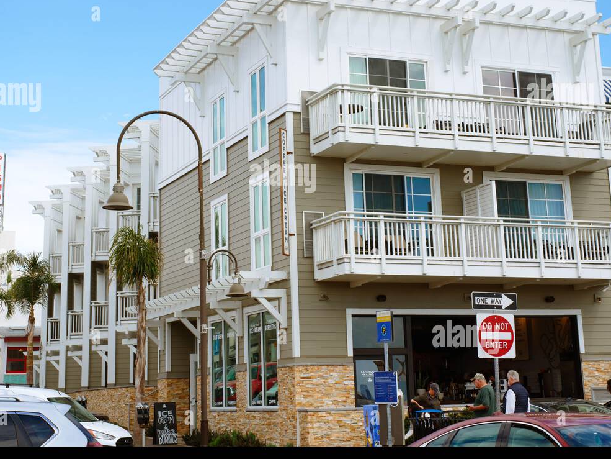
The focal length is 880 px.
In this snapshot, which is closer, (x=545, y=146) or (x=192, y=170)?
(x=545, y=146)

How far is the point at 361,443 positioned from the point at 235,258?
6.76 metres

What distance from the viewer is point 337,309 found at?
889 inches

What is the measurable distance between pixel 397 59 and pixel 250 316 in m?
8.30

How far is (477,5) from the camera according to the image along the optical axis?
25921 millimetres

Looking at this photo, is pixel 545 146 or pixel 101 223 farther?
pixel 101 223

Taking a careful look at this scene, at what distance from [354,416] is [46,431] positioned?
46.2 feet

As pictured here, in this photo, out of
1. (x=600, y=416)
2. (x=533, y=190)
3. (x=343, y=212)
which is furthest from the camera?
(x=533, y=190)

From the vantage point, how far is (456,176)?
24.5 metres

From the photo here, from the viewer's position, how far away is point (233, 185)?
85.9 ft

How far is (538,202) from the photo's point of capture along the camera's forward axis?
2540cm

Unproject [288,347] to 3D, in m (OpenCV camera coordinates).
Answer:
(-0.44, 2.96, 22.26)

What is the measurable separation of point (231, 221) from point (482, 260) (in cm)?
768

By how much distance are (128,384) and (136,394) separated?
35.4 ft

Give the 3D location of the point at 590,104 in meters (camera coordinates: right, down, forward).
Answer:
(8.26, -3.64, 25.69)

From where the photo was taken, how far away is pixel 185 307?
85.5 ft

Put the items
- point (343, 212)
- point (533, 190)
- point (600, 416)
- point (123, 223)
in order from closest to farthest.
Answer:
point (600, 416) < point (343, 212) < point (533, 190) < point (123, 223)

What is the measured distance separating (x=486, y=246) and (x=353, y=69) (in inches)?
236

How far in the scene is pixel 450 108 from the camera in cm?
2368

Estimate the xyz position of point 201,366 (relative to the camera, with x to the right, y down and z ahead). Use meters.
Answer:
(-2.56, 3.37, 21.81)

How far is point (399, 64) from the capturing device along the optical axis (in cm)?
2469

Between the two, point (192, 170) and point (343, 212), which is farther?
point (192, 170)

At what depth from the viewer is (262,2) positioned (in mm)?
23321
